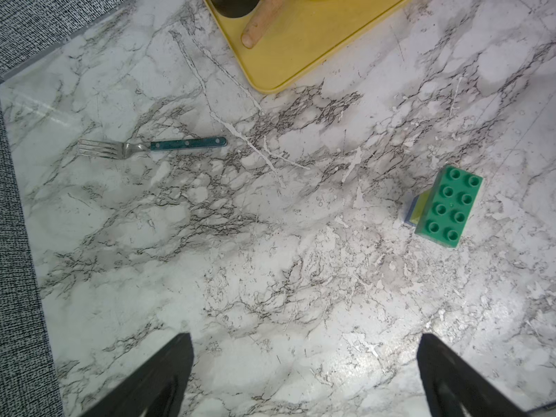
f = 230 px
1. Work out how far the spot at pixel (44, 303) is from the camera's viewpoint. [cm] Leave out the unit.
37.4
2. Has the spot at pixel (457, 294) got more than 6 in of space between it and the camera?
yes
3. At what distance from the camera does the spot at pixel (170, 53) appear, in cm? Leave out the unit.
37.3
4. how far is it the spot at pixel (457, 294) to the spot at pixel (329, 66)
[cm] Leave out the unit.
30.6
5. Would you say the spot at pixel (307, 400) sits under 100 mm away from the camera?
no
